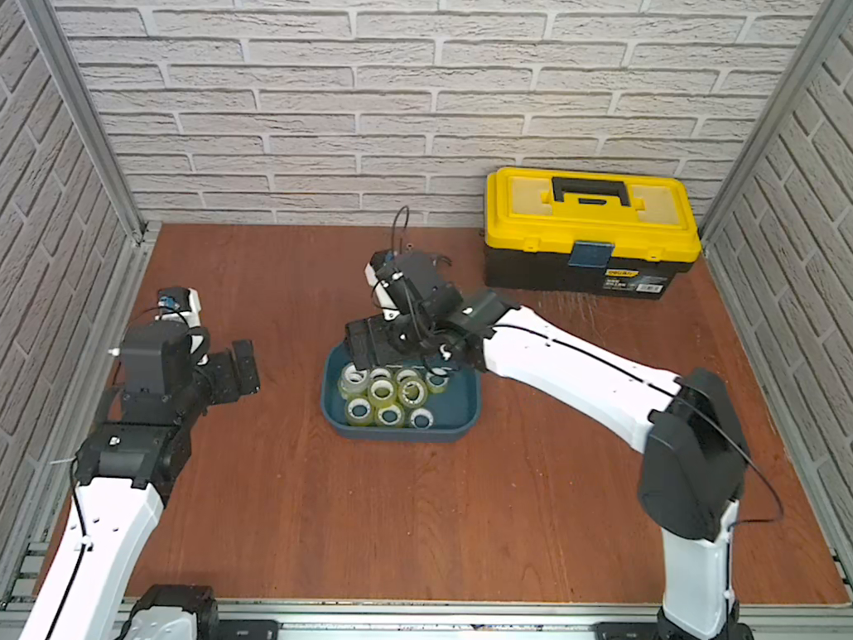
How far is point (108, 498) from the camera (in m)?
0.500
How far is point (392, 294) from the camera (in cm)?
68.6
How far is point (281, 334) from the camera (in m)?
1.072
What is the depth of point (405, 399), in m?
0.961
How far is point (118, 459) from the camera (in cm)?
52.4
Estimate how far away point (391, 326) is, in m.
0.776
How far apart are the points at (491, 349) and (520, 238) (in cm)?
44.1
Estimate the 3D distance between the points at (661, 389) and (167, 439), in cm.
43.8
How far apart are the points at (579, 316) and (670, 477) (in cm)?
63.1
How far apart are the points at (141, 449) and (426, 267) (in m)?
0.340
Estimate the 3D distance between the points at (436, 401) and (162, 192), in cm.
69.4
